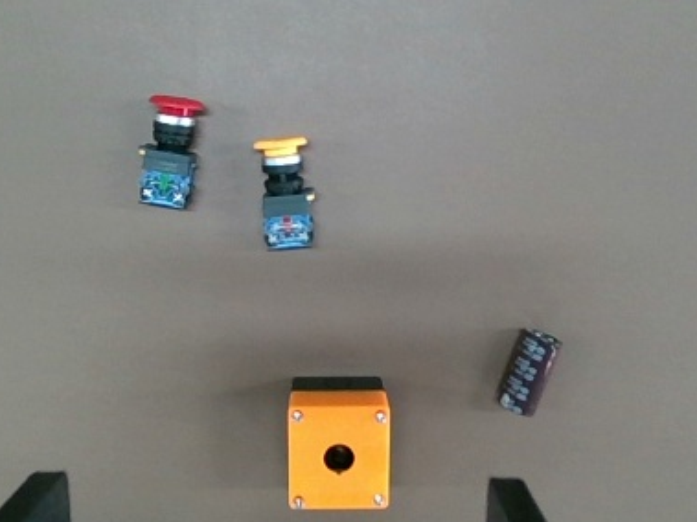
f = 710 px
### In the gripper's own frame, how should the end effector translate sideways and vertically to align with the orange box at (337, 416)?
right by 1.8cm, down by 10.5cm

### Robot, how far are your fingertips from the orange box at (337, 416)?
34.3cm

